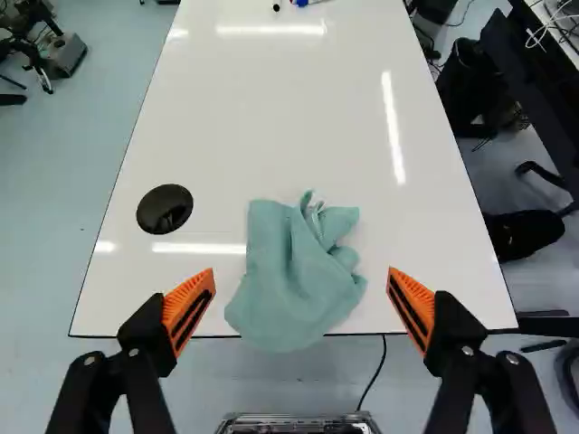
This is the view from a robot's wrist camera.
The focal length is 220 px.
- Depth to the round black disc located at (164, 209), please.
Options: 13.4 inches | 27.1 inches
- 13.4 inches
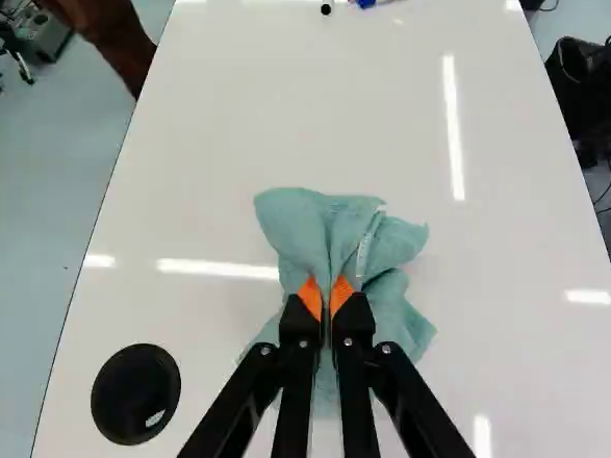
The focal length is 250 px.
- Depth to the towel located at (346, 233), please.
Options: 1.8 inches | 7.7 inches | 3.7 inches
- 7.7 inches
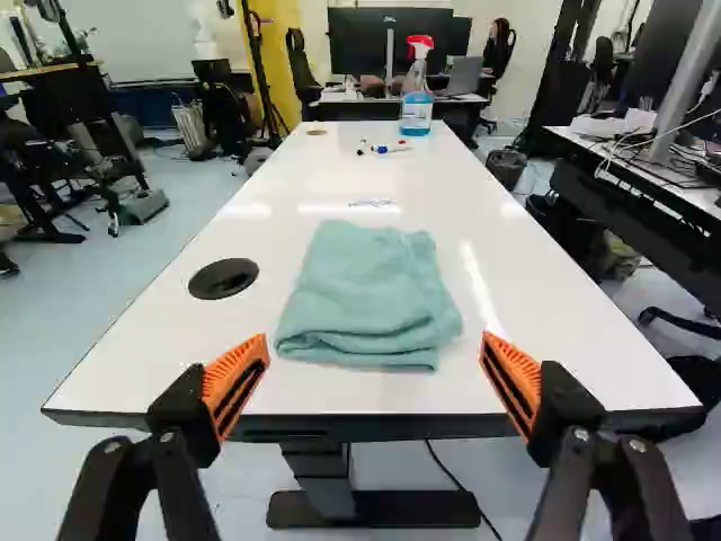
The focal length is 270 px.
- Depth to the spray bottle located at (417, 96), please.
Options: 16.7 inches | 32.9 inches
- 32.9 inches
